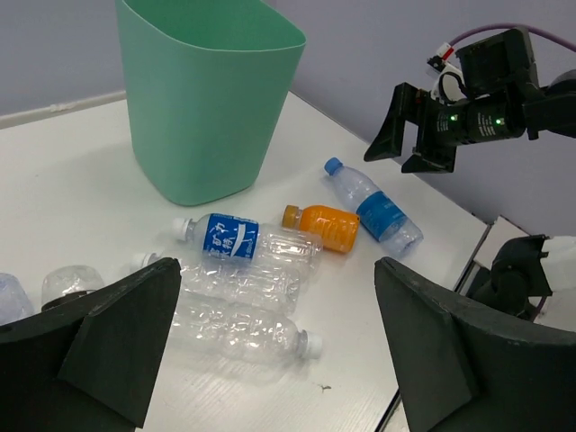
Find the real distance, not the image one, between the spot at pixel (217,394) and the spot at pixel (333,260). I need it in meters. 0.265 m
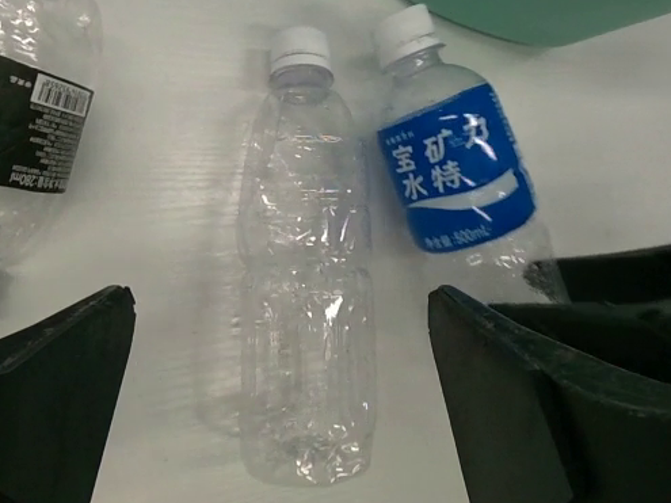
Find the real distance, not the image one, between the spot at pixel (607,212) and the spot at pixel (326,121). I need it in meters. 0.258 m
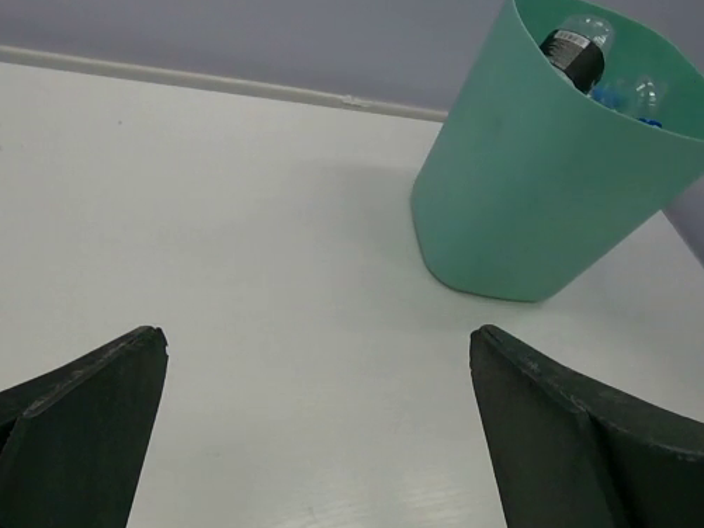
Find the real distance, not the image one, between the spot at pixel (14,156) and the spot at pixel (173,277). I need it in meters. 0.199 m
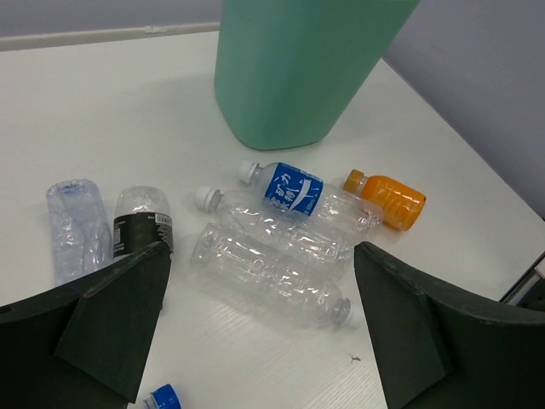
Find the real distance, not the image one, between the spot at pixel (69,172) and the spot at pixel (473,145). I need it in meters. 0.805 m
